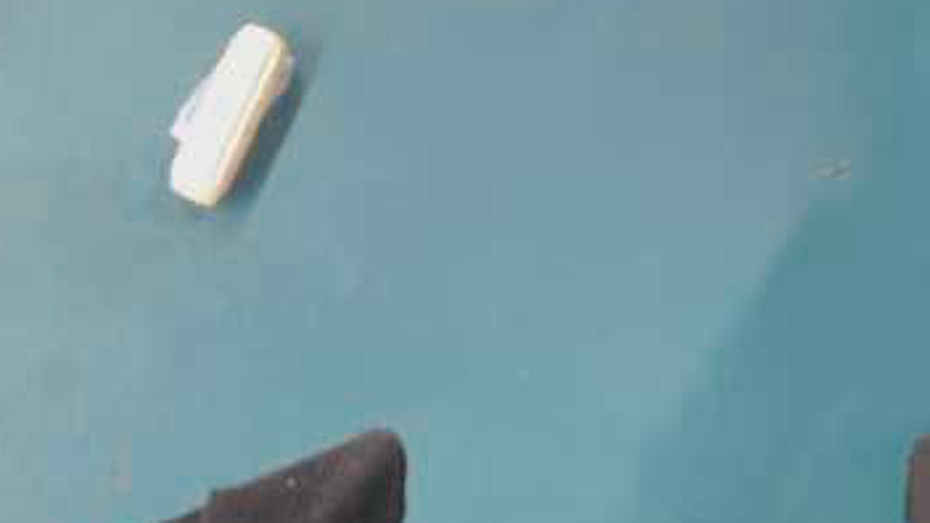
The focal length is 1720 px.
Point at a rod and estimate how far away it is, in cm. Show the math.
Location: (231, 114)
Opposite edges: (179, 197), (274, 29)
Size in the image = √((274 − 179)² + (197 − 29)²) = 193 px
Actual size ≈ 2.4 cm
Distance = focal length × actual size / size in the image = 1720 × 2.4 / 193 = 21.4 cm
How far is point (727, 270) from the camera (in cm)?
22.6
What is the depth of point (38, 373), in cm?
21.0
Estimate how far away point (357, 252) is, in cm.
21.8
